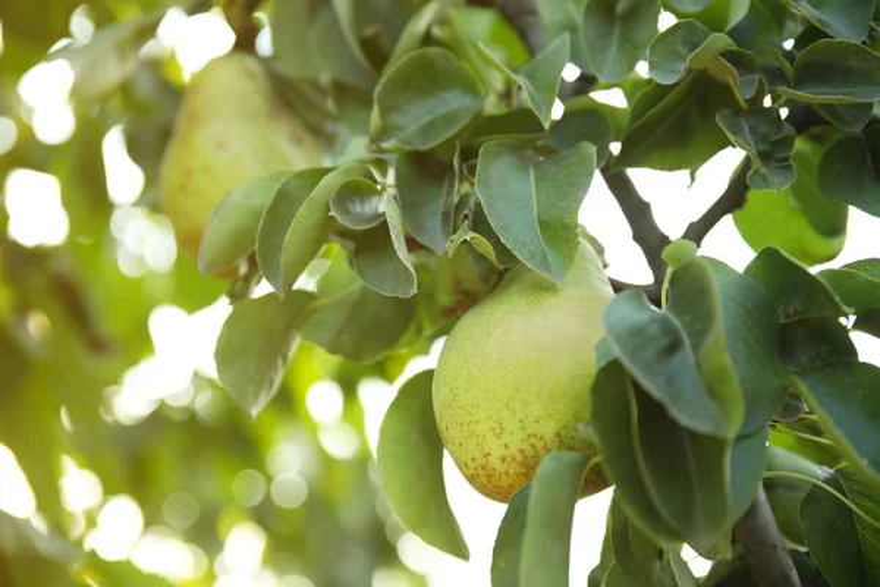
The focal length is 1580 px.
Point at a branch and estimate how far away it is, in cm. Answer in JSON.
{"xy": [640, 225], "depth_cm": 62.9}
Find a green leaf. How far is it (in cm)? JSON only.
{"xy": [417, 467], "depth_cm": 59.3}
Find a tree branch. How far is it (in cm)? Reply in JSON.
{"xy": [720, 206], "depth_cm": 61.6}
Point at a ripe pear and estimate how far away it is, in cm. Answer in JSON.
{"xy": [524, 377], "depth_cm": 52.3}
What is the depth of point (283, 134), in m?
0.765
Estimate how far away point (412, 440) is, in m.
0.596
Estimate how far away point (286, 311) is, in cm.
65.3
